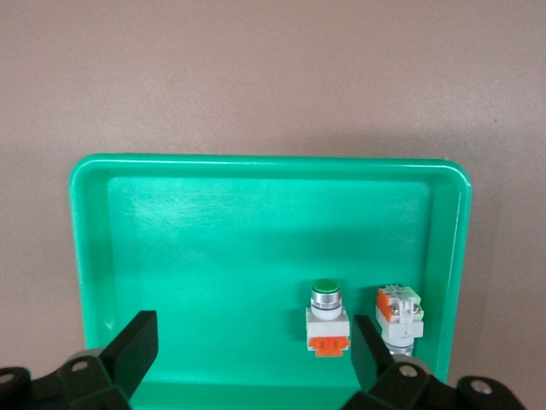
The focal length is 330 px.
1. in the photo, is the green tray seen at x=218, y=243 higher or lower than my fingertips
higher
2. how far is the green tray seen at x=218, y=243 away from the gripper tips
15.2 cm
